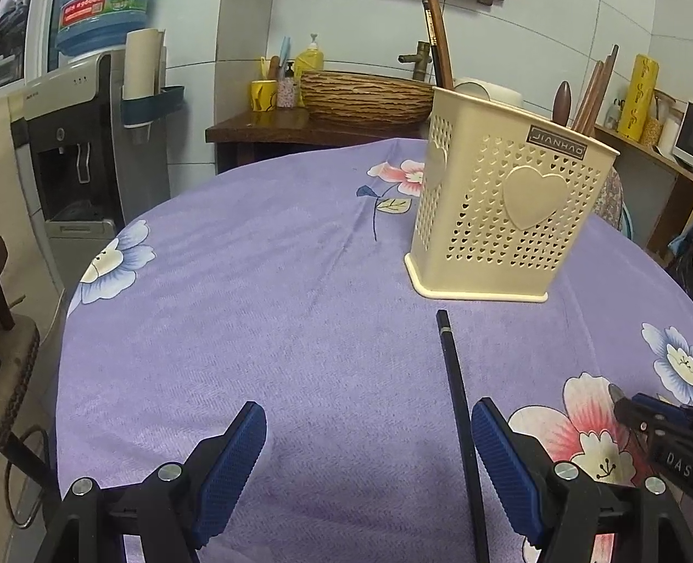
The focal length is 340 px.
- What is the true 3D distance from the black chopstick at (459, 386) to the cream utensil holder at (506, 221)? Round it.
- 12 cm
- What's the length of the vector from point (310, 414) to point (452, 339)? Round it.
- 11 cm
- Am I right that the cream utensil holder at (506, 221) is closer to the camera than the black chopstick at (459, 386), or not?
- no
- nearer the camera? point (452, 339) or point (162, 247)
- point (452, 339)
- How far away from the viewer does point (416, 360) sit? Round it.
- 21 cm
